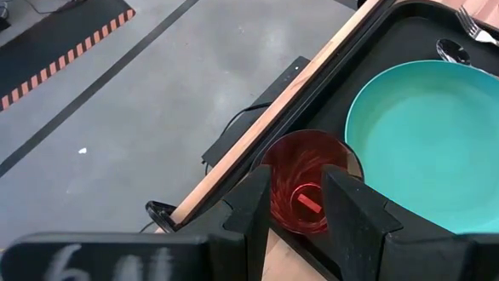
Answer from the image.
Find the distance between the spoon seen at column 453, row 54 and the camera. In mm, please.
The depth is 424 millimeters.
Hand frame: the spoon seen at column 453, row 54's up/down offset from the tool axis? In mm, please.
It's 22 millimeters up.
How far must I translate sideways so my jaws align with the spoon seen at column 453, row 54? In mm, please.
Roughly 266 millimeters to the right for the spoon seen at column 453, row 54.
